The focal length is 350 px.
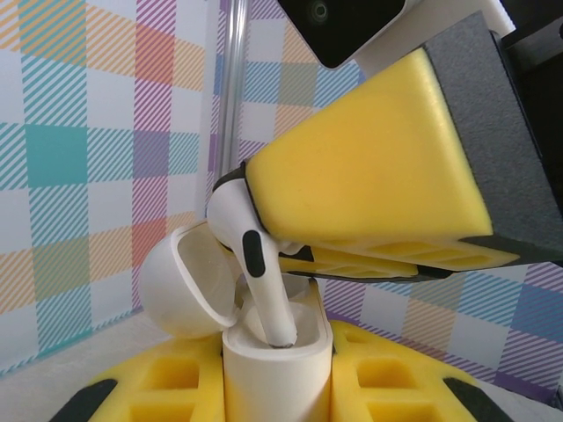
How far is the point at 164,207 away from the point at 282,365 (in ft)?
2.282

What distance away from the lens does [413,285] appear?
0.687 meters

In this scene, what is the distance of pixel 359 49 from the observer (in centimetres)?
12.6

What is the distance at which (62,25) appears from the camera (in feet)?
1.560

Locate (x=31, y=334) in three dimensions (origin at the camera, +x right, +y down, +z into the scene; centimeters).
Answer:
(-37.4, 18.7, 52.1)

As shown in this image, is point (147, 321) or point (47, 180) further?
point (147, 321)

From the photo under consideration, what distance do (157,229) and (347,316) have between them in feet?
1.474

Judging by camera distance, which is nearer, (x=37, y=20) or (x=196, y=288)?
(x=196, y=288)

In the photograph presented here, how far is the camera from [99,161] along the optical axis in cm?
56.8

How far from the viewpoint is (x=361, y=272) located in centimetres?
10.0

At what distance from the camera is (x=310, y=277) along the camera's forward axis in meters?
0.102

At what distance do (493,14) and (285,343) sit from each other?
12.1 cm

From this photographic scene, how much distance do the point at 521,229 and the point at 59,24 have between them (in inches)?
23.48

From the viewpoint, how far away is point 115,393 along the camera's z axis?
0.066m

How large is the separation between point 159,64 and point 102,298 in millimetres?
441

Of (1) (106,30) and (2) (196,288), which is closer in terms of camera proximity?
(2) (196,288)

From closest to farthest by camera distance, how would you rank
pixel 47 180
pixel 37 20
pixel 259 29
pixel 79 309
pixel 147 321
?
pixel 37 20, pixel 47 180, pixel 79 309, pixel 147 321, pixel 259 29

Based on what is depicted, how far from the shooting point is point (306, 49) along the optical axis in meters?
0.721

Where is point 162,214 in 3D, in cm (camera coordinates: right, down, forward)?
(-23.7, 0.6, 71.8)

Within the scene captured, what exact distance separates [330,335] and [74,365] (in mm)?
569

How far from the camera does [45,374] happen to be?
1.588 ft

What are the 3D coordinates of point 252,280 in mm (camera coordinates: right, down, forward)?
(-4, 12, 62)

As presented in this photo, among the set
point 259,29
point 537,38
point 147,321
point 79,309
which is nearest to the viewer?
point 537,38
